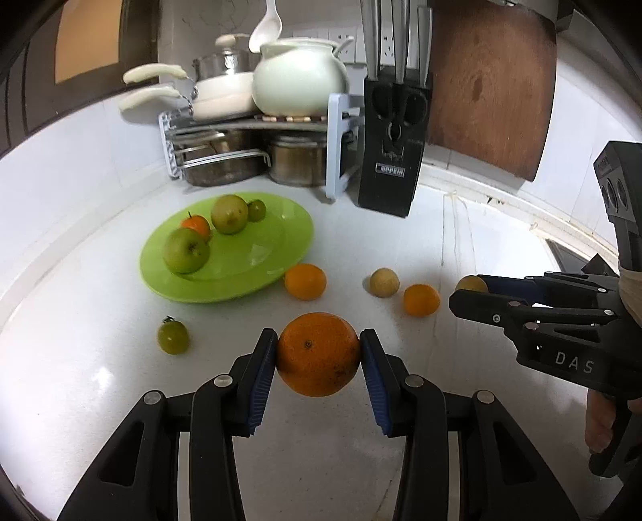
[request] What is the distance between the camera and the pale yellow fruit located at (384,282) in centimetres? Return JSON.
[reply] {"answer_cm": 22.5}
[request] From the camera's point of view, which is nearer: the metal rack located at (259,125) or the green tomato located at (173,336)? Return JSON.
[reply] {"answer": "green tomato"}
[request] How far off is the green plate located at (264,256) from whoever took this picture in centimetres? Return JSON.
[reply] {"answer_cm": 26.9}
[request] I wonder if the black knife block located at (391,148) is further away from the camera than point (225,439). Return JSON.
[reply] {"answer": true}
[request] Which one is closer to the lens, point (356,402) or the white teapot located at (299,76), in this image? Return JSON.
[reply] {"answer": "point (356,402)"}
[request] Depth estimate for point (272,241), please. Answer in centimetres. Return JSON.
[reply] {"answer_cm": 29.1}
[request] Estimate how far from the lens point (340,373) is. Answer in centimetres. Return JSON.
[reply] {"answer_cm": 10.0}
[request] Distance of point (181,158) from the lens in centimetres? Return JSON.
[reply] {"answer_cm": 39.5}
